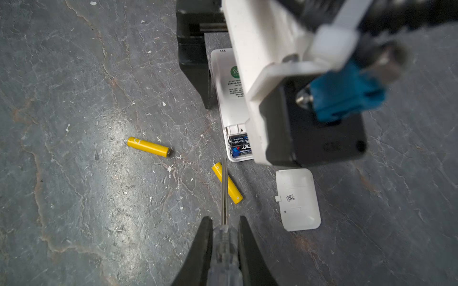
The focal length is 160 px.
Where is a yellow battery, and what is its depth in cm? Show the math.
Pixel: (136, 143)
Opposite edges: (127, 140), (169, 153)
Apparent size = √((169 - 127)² + (153 - 140)²) = 44 px
True size ≈ 4.5 cm
Distance = focal length × true size / apparent size = 160 × 4.5 / 44 = 16.4 cm
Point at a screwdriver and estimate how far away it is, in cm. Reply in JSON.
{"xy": [225, 273], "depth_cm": 5.8}
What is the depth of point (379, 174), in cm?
18.8
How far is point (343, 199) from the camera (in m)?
0.18
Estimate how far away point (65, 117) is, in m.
0.18
